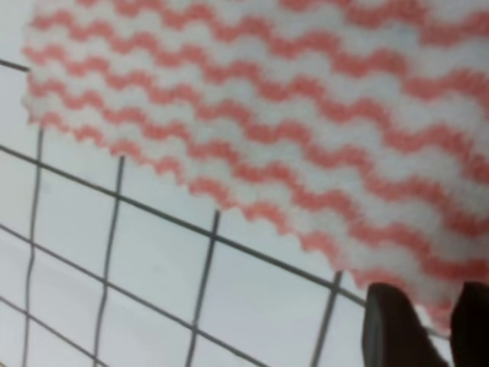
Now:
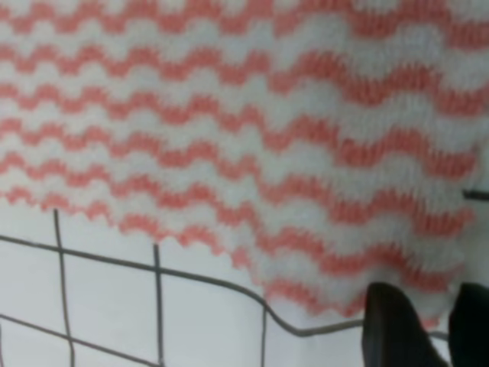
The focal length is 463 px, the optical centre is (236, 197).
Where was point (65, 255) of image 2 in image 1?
[121, 202]
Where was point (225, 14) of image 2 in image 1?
[357, 5]
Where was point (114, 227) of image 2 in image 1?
[183, 186]
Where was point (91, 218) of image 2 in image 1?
[159, 172]
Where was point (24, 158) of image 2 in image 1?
[103, 100]
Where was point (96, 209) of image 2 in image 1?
[167, 165]
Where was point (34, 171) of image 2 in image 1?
[111, 114]
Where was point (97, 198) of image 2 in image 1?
[171, 154]
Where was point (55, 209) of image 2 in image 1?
[122, 156]
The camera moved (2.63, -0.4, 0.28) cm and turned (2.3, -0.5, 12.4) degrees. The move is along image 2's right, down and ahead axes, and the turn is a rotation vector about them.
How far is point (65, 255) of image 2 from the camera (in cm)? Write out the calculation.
Match in image 1: (121, 202)
Lens distortion: small
With the camera's turn undone = (121, 202) rotated by (-2.3, 0.5, -12.4) degrees = (131, 245)
Shift in x = 131 - 65 = 66 px
Pixels from centre = 131 - 236 = -105 px
Depth = (focal length * move right - pixels from centre * move ahead) / shift = (463 * 2.63 - (-105) * 0.28) / 66 = (1217.69 - (-29.4)) / 66 = 1247.09 / 66 = 18.9 cm
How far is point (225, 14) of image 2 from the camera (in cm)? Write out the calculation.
Match in image 1: (357, 5)
Lens distortion: small
With the camera's turn undone = (357, 5) rotated by (-2.3, 0.5, -12.4) degrees = (318, 5)
Shift in x = 318 - 225 = 93 px
Pixels from centre = 318 - 236 = 82 px
Depth = (focal length * move right - pixels from centre * move ahead) / shift = (463 * 2.63 - 82 * 0.28) / 93 = (1217.69 - 22.96) / 93 = 1194.73 / 93 = 12.8 cm
